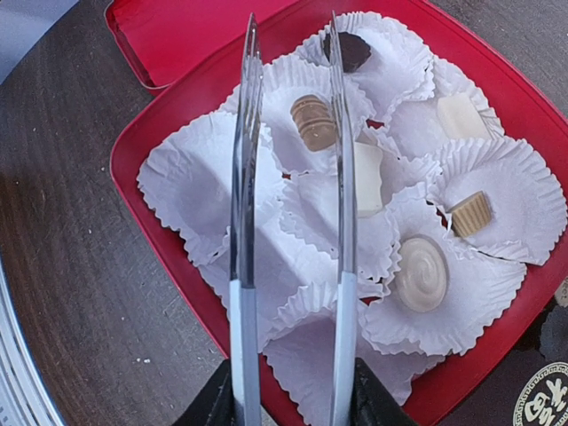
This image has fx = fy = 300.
If the red lid @ (164, 37) were pushed to the dark red tray @ (529, 117), would it move closer to the viewer or farther from the viewer?
Answer: closer
Toward which side of the photo does the red lid @ (164, 37) have to be moved to sit in line with the gripper?
Answer: right
The dark red tray @ (529, 117) is the destination. Which way should the red lid @ (164, 37) be pushed: left or right?
Answer: right
To get to the red lid @ (164, 37), what vertical direction in the photo does the dark red tray @ (529, 117) need to move in?
Answer: up
